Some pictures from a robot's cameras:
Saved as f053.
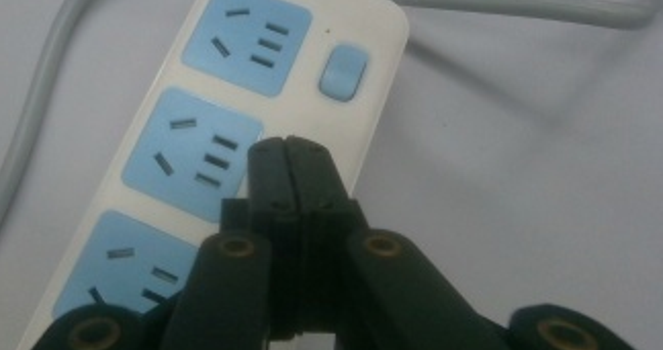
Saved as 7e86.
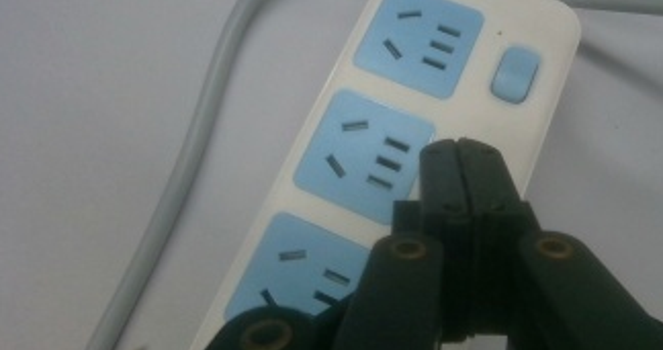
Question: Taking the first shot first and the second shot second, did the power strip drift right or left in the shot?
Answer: right

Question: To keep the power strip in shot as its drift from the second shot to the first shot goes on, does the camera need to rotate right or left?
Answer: left

